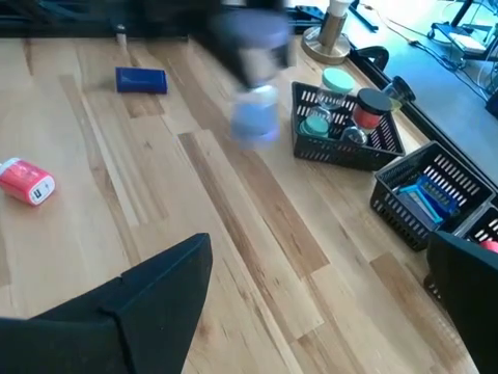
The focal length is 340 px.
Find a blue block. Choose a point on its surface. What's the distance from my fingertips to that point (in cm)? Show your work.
Where the fingertips would meet: at (328, 242), depth ≈ 10.9 cm
Blue block: at (142, 80), depth ≈ 44.3 cm
Ahead = object depth − fingertip depth = 44.3 − 10.9 = 33.4 cm
Right of the fingertips ≈ -21.4 cm
Down from the fingertips ≈ -15.8 cm
Straight-line distance = √(ahead² + right² + down²) = √(33.4² + (-21.4)² + (-15.8)²) = 42.7 cm
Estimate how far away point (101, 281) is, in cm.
29.1
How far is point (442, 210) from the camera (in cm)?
46.3
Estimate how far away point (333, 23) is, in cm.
62.1
